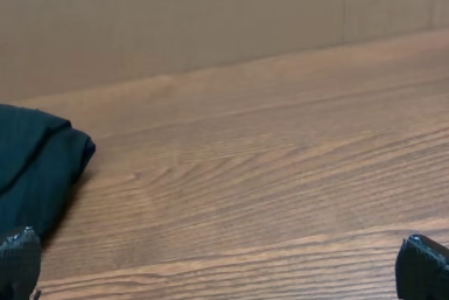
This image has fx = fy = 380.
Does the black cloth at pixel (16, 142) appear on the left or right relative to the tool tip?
Left.
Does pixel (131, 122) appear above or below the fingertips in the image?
Above.
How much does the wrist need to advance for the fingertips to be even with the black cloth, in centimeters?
22.9 cm.
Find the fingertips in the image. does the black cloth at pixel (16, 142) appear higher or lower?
Higher.
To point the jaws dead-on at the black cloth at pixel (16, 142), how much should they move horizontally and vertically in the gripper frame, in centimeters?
18.8 cm left and 10.5 cm down.
